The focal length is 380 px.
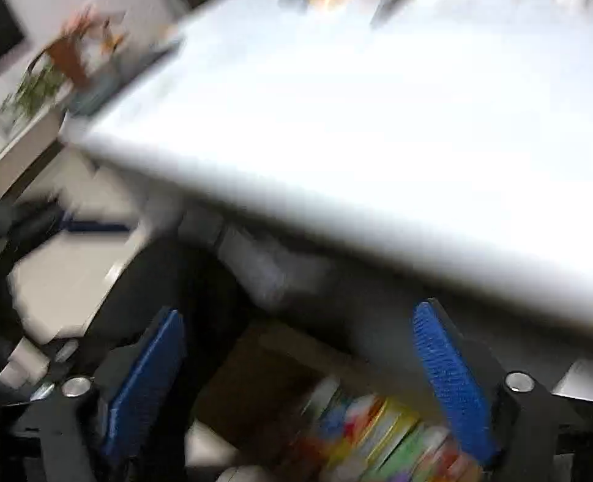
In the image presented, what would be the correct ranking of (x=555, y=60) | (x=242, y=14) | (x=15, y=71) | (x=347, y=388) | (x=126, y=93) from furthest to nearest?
(x=15, y=71) → (x=347, y=388) → (x=242, y=14) → (x=126, y=93) → (x=555, y=60)

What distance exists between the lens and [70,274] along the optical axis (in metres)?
1.453

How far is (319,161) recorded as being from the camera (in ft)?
0.652

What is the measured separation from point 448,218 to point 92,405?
0.477 feet

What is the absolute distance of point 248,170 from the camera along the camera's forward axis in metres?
0.213

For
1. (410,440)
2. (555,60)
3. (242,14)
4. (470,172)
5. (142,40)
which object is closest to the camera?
(470,172)

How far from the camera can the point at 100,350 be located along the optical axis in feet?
0.590

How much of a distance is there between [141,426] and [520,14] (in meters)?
0.383

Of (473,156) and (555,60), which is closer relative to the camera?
(473,156)

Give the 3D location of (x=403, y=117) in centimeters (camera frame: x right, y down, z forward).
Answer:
(6.1, -7.0, 20.1)

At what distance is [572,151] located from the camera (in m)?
0.149

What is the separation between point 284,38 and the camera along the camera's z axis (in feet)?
1.083

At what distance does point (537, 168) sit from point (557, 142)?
0.085 feet

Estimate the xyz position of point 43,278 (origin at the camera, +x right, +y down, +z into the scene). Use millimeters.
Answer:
(-1199, 197, 1496)

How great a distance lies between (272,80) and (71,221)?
185 mm

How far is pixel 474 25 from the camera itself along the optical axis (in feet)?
0.827

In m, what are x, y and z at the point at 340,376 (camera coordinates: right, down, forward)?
(0.078, 0.243, 0.642)

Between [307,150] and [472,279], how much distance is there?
0.374ft

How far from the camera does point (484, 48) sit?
226 mm

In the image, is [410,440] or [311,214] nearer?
[311,214]

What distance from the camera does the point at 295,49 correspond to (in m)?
0.304

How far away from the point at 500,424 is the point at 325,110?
0.674 feet

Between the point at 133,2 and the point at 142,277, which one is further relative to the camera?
the point at 133,2
